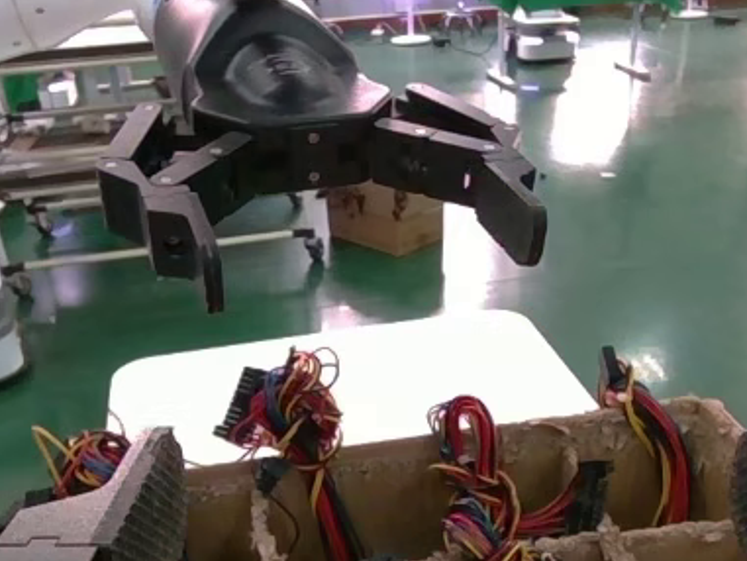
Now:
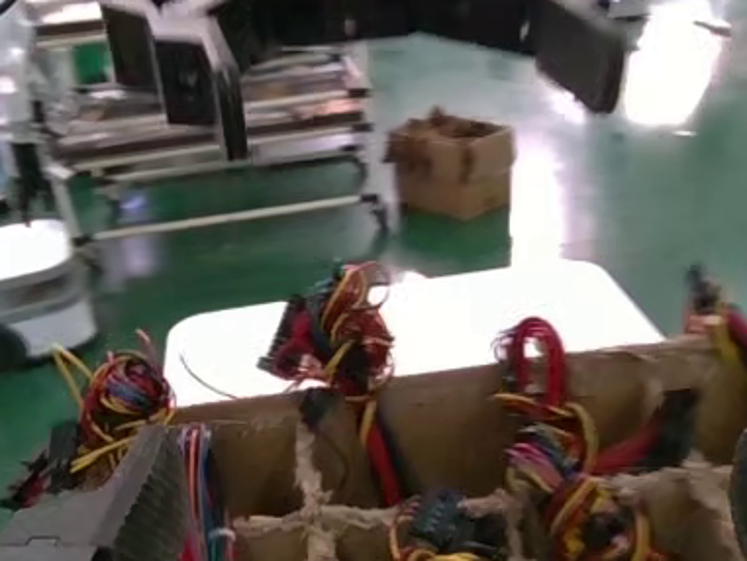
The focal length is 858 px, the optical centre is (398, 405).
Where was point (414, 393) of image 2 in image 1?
[359, 462]
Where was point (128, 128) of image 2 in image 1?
[61, 159]
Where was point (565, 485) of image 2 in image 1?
[494, 552]
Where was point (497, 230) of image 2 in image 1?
[430, 266]
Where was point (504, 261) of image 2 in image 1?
[437, 302]
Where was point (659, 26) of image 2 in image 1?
[583, 69]
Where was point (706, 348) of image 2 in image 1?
[618, 420]
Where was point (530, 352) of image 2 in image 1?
[463, 425]
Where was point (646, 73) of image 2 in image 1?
[569, 114]
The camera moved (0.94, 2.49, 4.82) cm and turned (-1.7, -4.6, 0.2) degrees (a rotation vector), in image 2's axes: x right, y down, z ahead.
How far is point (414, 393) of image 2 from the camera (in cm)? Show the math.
Match in image 1: (359, 462)
Lens distortion: small
Without the rotation = (359, 462) rotated by (1.7, 4.6, -0.2) degrees = (428, 436)
Parallax in y = 436 - 393 = 43 px
Pixels from centre = 436 - 405 = 31 px
Depth = (focal length · move down - pixels from centre · move ahead) / parallax = (858 · 2.49 - 31 · 4.82) / 43 = (2136.42 - 149.42) / 43 = 1987 / 43 = 46.2 cm
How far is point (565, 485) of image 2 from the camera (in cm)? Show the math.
Match in image 1: (494, 552)
Lens distortion: small
Without the rotation = (494, 552) rotated by (1.7, 4.6, -0.2) degrees = (564, 527)
Parallax in y = 527 - 485 = 42 px
Pixels from centre = 527 - 405 = 122 px
Depth = (focal length · move down - pixels from centre · move ahead) / parallax = (858 · 2.49 - 122 · 4.82) / 42 = (2136.42 - 588.04) / 42 = 1548.38 / 42 = 36.9 cm
